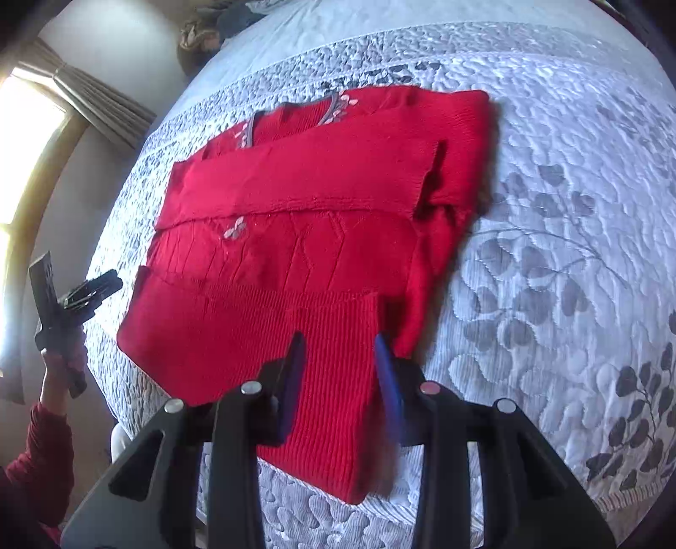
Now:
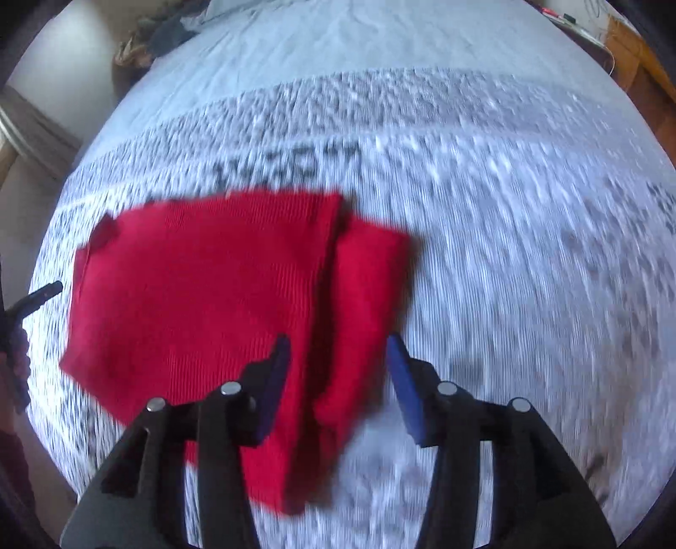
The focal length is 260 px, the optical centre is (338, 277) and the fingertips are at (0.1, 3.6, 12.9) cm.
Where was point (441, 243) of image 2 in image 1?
[512, 105]
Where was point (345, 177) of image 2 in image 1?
[435, 78]
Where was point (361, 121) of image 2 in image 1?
[439, 51]
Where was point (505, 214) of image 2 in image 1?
[553, 94]
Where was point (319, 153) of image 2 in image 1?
[411, 68]
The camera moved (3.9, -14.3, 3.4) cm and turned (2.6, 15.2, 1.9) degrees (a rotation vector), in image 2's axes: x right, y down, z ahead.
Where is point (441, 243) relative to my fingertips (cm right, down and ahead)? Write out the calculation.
Match in image 1: (512, 105)
Lens distortion: too large to triangulate
Depth ~ 18.6 cm
Right of the camera ~ 7.8 cm
Down from the camera ~ -2.6 cm
Offset = (right, down, depth) - fingertips = (7.8, -2.6, 18.6) - (0.1, 3.6, 12.9) = (7.7, -6.2, 5.7) cm
Between the fingers? no
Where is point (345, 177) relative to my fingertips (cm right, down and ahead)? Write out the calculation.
Match in image 1: (435, 78)
Lens distortion: too large to triangulate
Depth ~ 23.3 cm
Right of the camera ~ 0.6 cm
Down from the camera ~ -9.5 cm
Offset = (right, down, depth) - fingertips = (0.6, -9.5, 23.3) - (0.1, 3.6, 12.9) = (0.5, -13.1, 10.4) cm
Between the fingers? no
